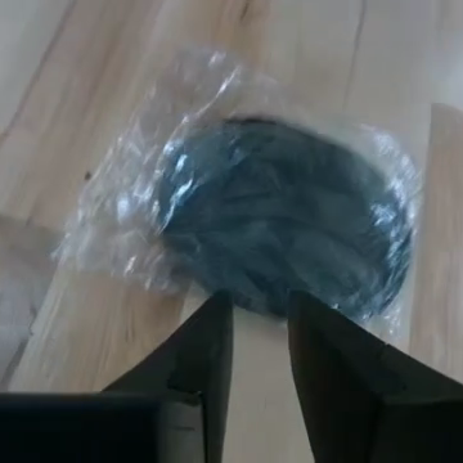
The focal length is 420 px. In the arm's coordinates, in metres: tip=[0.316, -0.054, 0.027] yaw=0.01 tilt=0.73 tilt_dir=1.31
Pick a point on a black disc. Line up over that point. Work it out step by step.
Black disc: pixel (283, 216)
Spot straight below the gripper: (232, 326)
Gap right in the picture ~ 0.017 m
Gap up in the picture ~ 0.039 m
Picture right, in the arm's axes = (cos(yaw), sin(yaw)) = (cos(0.01), sin(0.01)) = (1.000, 0.010)
Picture up, in the arm's axes = (-sin(yaw), cos(yaw)) = (-0.010, 1.000)
Move = gap right * picture right + gap up * picture up = 0.017 * (1.000, 0.010) + 0.039 * (-0.010, 1.000) = (0.017, 0.039) m
New position = tip + move = (0.316, -0.054) + (0.017, 0.039) = (0.333, -0.015) m
Length of the move = sqrt(0.017**2 + 0.039**2) = 0.043 m
Lined up before the move (within 0.02 m)? 0.043 >= 0.02, so no
